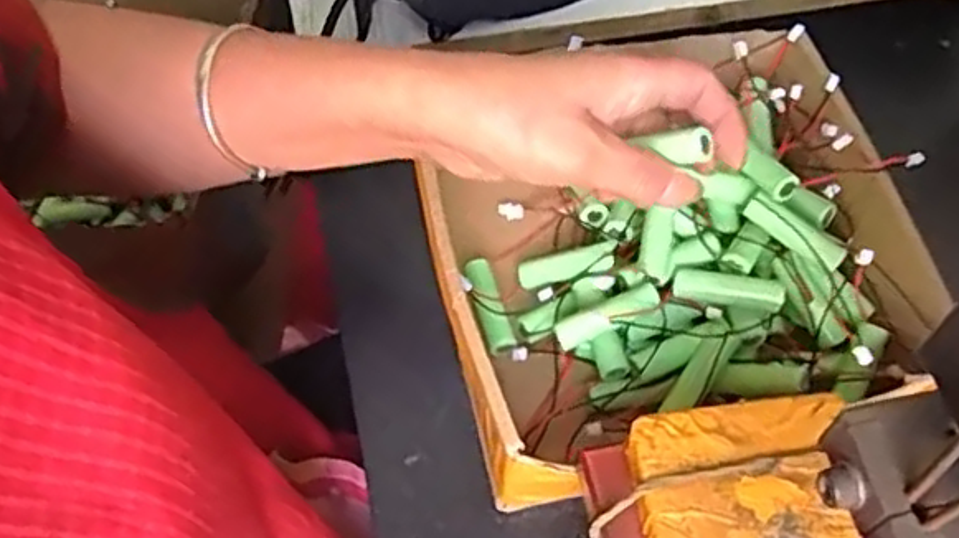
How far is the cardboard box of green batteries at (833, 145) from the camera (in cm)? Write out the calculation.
Opposite edges: (451, 335), (882, 161)
Actual size ≈ 21.7 cm
Size in the image = sqrt((882 - 451)^2 + (335 - 161)^2) = 465 px
Focal length ≈ 930 px
Distance = focal length * actual size / size in the image = 930 * 21.7 / 465 = 43.4 cm
